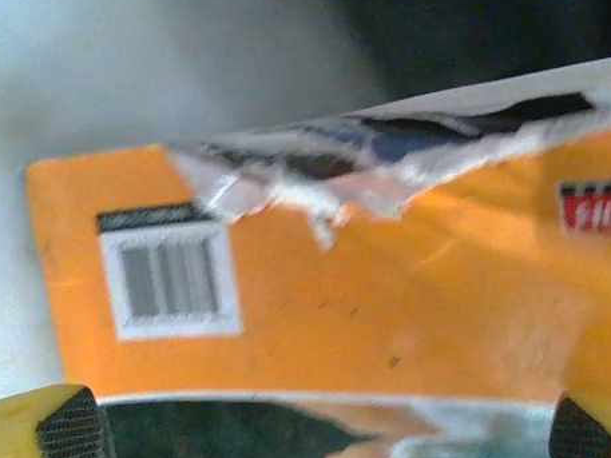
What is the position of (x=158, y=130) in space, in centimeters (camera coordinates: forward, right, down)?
(17.1, -4.8, -3.2)

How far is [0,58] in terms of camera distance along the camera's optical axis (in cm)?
14.7

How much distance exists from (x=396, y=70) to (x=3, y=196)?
0.479 ft

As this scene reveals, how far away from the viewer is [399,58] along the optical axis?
0.21 meters

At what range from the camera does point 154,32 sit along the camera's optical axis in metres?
0.17

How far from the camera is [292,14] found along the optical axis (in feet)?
0.63

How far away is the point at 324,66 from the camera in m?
0.20

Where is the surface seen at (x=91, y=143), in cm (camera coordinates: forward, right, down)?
(16.1, -6.5, -2.6)

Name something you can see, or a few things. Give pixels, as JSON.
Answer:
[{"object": "barcode", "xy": [171, 278]}]

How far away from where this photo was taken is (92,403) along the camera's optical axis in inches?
3.75

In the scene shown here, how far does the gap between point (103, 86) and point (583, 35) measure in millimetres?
168

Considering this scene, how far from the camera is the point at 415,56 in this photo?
20.5 cm

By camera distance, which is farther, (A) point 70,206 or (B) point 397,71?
(B) point 397,71

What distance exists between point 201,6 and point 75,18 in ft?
0.13

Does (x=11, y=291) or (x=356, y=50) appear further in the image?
(x=356, y=50)

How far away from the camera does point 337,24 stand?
0.661ft

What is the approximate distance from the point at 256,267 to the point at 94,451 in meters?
0.05

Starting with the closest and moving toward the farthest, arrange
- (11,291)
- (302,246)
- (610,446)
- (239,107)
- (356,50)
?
1. (610,446)
2. (302,246)
3. (11,291)
4. (239,107)
5. (356,50)
